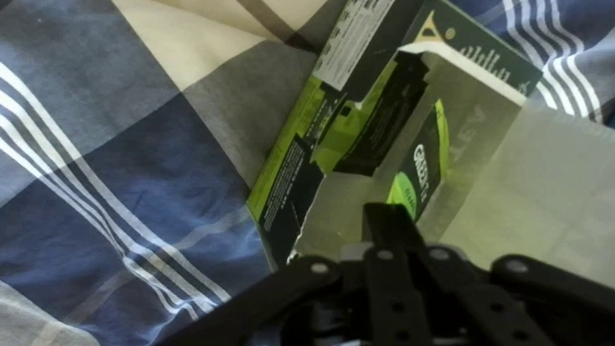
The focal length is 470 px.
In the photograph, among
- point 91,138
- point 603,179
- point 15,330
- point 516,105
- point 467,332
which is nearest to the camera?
point 467,332

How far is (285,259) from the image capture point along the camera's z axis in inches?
8.46

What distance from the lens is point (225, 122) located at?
0.852 ft

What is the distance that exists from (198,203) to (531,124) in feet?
0.581

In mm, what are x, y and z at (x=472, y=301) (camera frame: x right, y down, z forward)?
(35, 27, 100)

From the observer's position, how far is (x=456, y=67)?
0.209 meters

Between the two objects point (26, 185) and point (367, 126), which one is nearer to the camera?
point (367, 126)

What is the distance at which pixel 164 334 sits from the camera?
311 millimetres

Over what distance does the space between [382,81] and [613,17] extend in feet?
0.845

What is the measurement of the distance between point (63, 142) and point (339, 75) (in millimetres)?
144

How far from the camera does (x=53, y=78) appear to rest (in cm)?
22.7

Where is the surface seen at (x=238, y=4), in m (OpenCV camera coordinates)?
(-0.037, -0.091, 0.255)

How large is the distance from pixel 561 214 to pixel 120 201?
21.5 cm

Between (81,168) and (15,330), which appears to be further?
(15,330)

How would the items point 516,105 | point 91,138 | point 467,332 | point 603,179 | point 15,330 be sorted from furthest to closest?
1. point 15,330
2. point 91,138
3. point 516,105
4. point 603,179
5. point 467,332

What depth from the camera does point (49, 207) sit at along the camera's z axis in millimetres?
256

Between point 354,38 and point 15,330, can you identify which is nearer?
point 354,38

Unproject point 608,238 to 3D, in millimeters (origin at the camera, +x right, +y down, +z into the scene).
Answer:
(108, 23, 171)

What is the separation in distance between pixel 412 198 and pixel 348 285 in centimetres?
12.2

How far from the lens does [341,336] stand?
12.5 centimetres

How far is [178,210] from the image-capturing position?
0.269 meters

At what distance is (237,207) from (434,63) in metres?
0.138

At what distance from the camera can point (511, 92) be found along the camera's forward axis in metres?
0.213
